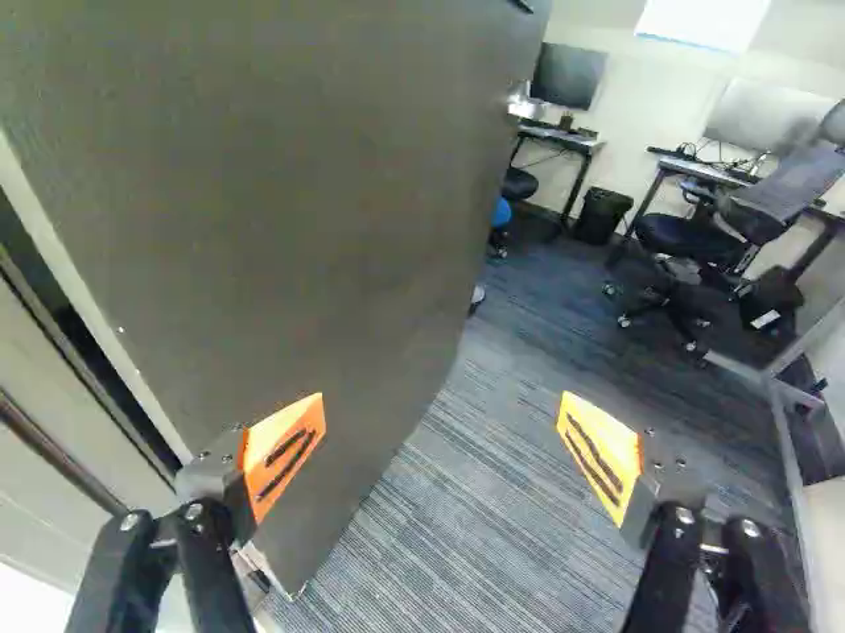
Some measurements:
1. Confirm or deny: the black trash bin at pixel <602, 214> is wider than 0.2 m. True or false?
true
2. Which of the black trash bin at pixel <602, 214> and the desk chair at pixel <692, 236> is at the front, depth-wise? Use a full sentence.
Of the black trash bin at pixel <602, 214> and the desk chair at pixel <692, 236>, the one in front from the camera's view is the desk chair.
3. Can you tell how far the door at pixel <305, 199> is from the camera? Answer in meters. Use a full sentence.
Looking through the camera, the door at pixel <305, 199> is about 0.29 m away.
